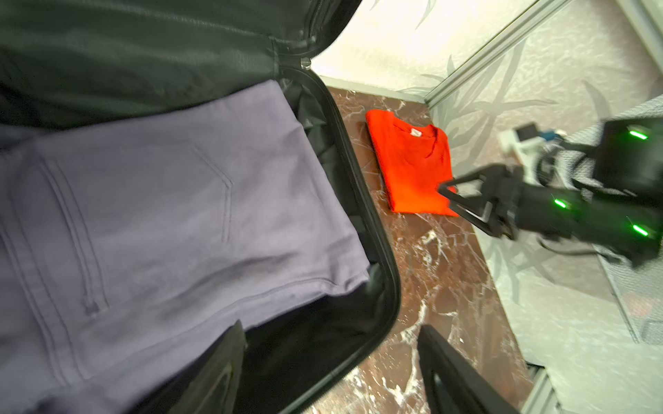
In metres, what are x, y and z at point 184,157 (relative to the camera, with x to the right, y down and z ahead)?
(-0.155, -0.048, 0.247)

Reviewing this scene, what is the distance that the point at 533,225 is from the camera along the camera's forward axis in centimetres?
27.9

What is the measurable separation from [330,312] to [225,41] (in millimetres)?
308

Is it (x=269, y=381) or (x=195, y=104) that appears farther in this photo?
(x=195, y=104)

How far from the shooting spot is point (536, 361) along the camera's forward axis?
0.599m

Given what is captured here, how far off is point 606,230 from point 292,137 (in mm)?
351

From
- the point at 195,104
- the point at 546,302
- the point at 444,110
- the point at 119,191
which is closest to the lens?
the point at 119,191

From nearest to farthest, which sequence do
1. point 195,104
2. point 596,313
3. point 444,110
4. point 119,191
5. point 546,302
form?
point 119,191
point 195,104
point 596,313
point 546,302
point 444,110

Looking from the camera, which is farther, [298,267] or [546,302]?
[546,302]

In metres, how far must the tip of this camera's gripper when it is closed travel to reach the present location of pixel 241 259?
0.178

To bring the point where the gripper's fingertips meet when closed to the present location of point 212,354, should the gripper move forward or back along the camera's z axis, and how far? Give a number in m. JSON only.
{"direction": "back", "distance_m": 0.019}

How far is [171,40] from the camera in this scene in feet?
0.717

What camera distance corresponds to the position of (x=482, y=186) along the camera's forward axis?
302 millimetres

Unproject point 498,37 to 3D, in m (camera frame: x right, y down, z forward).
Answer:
(0.397, -0.374, 0.550)

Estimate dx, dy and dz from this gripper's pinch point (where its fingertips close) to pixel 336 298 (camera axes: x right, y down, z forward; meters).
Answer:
(0.008, 0.060, 0.202)

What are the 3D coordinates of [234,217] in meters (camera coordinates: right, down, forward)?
(-0.105, 0.011, 0.256)

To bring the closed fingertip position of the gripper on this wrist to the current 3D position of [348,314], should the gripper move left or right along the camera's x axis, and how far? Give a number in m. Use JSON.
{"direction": "right", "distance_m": 0.022}

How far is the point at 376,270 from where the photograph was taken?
0.950 ft

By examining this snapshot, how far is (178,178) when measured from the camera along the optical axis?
237mm

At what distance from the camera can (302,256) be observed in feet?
0.899

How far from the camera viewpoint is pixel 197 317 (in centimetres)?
20.1

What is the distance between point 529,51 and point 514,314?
60.8cm

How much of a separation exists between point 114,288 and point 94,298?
12 millimetres

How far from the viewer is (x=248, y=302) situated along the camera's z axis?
226 mm

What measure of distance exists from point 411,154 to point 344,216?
1.053 feet

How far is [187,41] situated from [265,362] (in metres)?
0.313

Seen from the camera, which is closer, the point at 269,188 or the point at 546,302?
the point at 269,188
